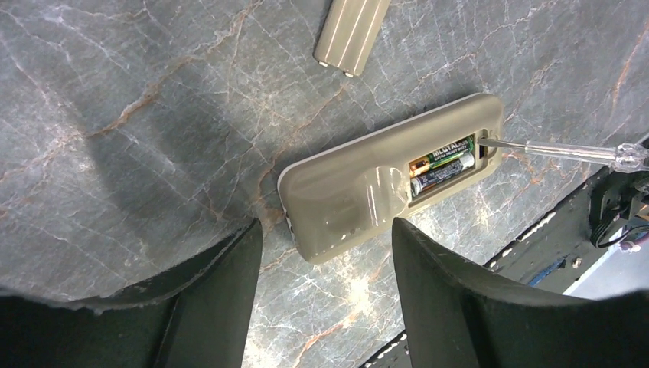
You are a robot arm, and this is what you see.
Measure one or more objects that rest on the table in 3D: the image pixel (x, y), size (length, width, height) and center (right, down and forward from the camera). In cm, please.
beige battery cover: [334, 200], [12.3, 4.5, 2.4], [3.7, -0.8, 16.5] cm

